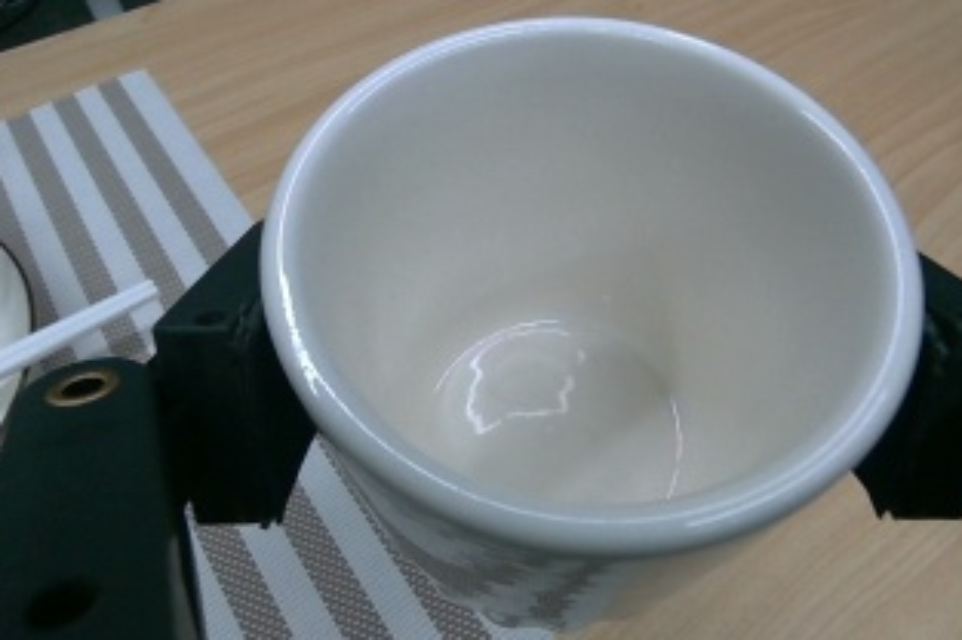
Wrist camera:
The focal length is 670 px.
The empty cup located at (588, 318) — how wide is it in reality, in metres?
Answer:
0.072 metres
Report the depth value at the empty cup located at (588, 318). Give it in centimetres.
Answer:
12.9 centimetres
